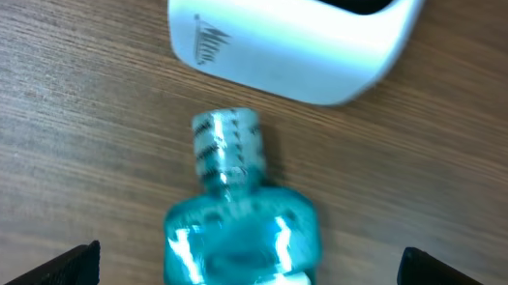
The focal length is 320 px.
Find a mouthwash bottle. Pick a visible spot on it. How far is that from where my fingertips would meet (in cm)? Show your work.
Where the fingertips would meet: at (247, 262), depth ≈ 9.5 cm
Mouthwash bottle: at (243, 244), depth ≈ 13.4 cm
Forward = object depth - fingertip depth = 13.4 - 9.5 = 3.9 cm
Right of the fingertips ≈ -0.2 cm
Down from the fingertips ≈ 0.7 cm
Total distance = √(forward² + right² + down²) = √(3.9² + (-0.2)² + 0.7²) = 4.0 cm
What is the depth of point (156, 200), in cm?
16.8
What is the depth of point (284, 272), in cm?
13.7
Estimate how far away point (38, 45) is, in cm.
16.1
